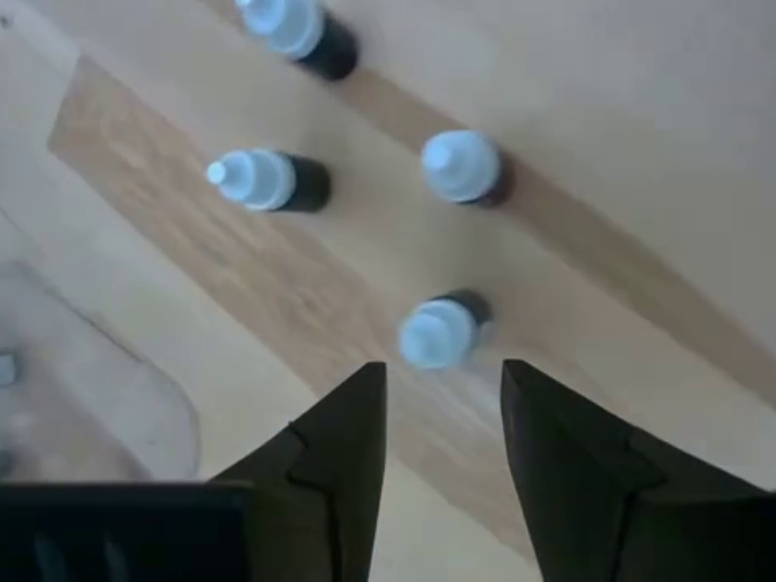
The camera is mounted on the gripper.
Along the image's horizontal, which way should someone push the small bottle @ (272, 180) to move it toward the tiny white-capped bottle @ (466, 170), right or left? right
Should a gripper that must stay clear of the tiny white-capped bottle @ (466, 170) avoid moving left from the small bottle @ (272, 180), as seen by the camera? no
